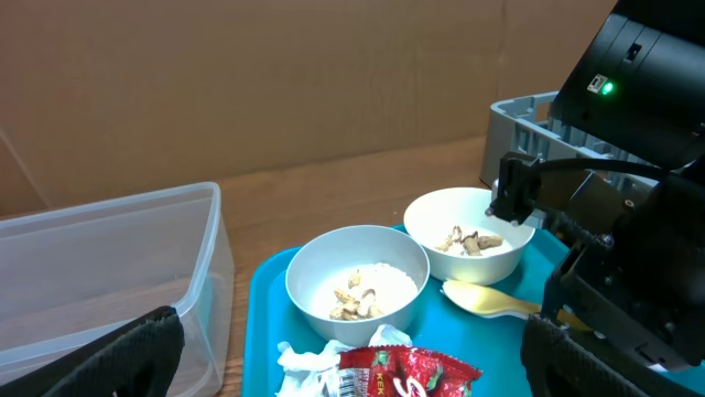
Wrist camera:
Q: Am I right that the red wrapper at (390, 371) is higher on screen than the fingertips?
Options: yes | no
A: no
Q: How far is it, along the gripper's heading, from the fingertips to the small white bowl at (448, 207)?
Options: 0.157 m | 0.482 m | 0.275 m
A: 0.275 m
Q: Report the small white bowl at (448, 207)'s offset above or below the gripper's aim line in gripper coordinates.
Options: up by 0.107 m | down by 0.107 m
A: down by 0.107 m
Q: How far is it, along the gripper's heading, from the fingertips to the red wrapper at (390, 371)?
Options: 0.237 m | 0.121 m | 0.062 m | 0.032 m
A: 0.062 m
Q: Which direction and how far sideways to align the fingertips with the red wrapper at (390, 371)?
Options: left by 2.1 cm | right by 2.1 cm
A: right by 2.1 cm
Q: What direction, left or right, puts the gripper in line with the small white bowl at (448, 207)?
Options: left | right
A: right
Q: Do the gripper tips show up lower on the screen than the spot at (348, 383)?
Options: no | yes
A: no
